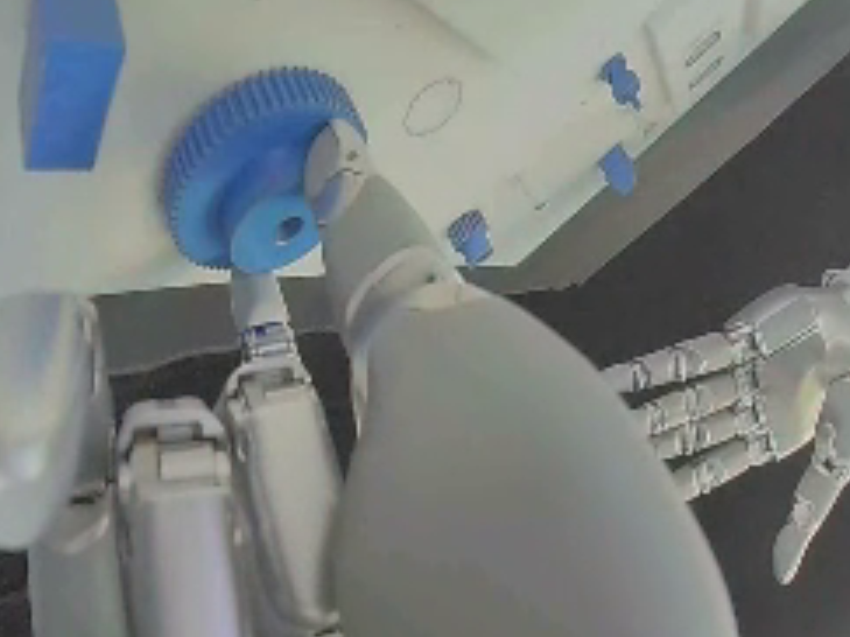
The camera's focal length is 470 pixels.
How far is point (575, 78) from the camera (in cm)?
18.7
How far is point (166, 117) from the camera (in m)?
0.101
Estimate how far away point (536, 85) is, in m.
0.178
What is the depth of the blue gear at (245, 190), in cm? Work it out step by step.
True size ≈ 5.1 cm
Edges: (213, 263), (299, 72)
Apparent size = √((299 − 213)² + (263 − 72)²) = 209 px
Distance = focal length × true size / apparent size = 470 × 5.1 / 209 = 11.5 cm
